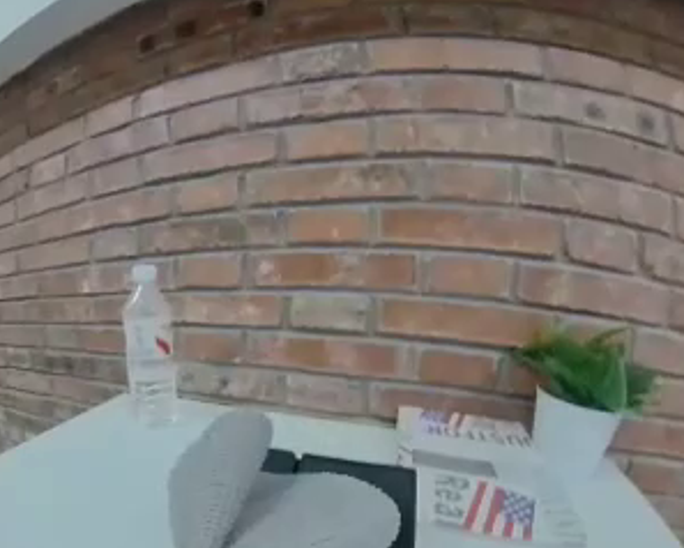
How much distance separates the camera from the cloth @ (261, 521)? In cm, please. 8.0 centimetres.
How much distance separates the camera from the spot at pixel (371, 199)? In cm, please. 49.9 centimetres.
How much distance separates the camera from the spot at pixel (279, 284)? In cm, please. 51.0 centimetres.
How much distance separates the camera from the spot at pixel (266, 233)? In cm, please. 51.3 centimetres.
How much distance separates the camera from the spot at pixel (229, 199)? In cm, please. 52.0 centimetres.
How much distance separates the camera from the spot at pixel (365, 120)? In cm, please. 50.2 centimetres.
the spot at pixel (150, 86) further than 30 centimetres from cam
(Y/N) Y.
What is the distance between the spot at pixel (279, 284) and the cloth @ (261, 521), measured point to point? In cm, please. 43.9 centimetres.
